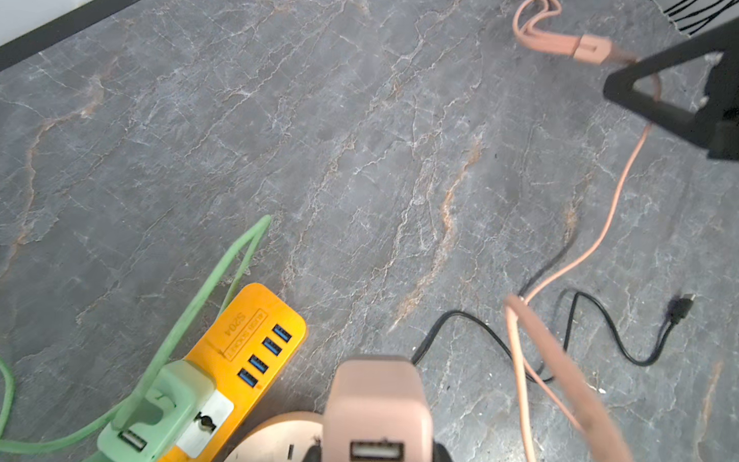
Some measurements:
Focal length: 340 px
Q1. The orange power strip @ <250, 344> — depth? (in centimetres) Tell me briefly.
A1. Approximately 20.8cm.

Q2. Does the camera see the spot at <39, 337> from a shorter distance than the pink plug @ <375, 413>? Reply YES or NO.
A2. NO

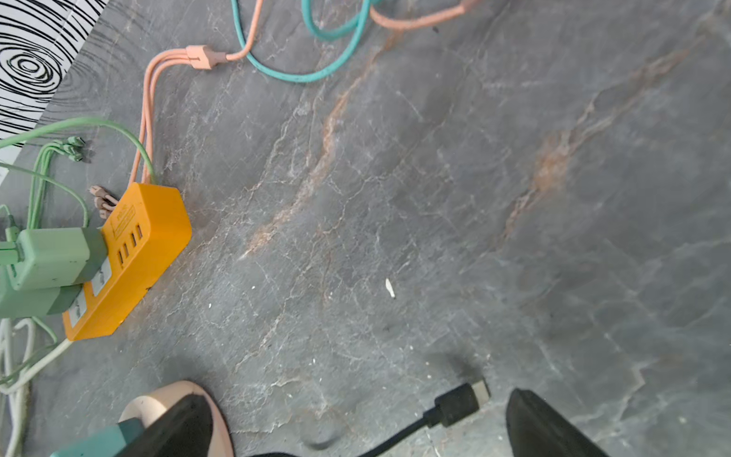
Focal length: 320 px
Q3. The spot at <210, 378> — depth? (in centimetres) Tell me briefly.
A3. Approximately 22.0cm.

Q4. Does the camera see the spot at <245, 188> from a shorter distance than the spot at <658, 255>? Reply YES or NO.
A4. NO

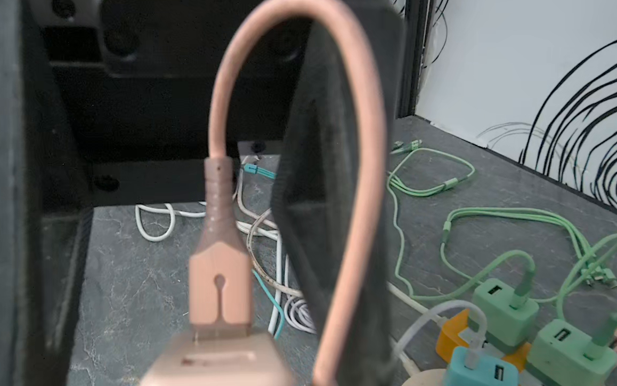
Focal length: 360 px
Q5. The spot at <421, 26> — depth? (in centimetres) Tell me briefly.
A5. Approximately 83.2cm.

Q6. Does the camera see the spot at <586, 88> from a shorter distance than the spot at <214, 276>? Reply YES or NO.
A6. NO

